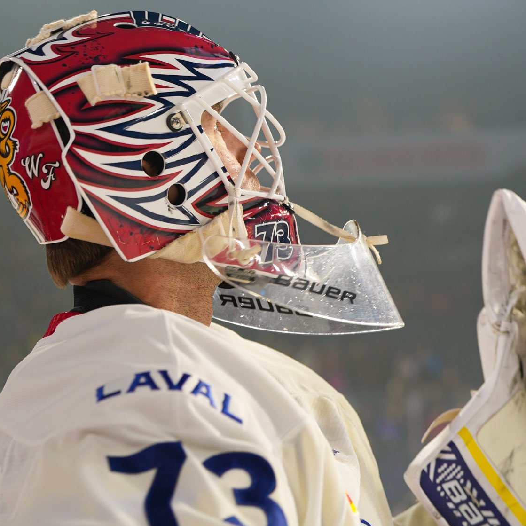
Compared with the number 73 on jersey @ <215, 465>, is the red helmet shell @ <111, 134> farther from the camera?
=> yes
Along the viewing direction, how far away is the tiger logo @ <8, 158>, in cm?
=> About 132 centimetres.
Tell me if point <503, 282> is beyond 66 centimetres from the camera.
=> yes
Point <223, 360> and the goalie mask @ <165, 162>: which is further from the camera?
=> The goalie mask @ <165, 162> is deeper.
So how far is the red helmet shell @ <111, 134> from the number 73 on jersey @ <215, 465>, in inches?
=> It's about 16 inches.
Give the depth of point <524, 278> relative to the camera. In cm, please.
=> About 137 centimetres.
